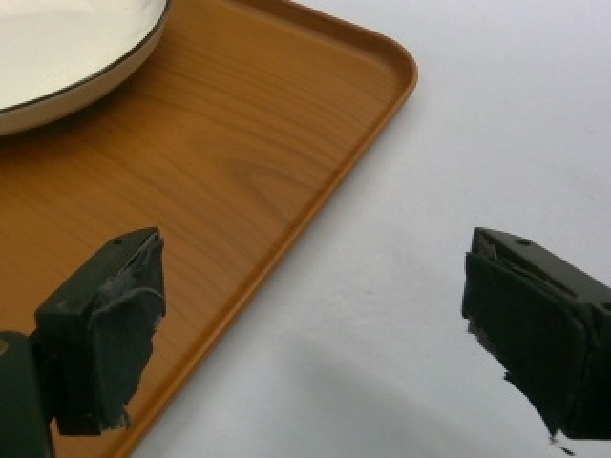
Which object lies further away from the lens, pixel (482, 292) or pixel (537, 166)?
Pixel (537, 166)

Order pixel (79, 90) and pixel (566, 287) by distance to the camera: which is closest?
Pixel (566, 287)

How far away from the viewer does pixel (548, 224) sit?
18.9 cm

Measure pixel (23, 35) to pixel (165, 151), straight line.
13.1 cm

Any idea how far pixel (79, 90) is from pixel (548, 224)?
21.4 cm

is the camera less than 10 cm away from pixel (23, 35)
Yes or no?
No

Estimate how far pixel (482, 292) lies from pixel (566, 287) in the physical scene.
2.1 cm

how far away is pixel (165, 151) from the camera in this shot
19.1 cm

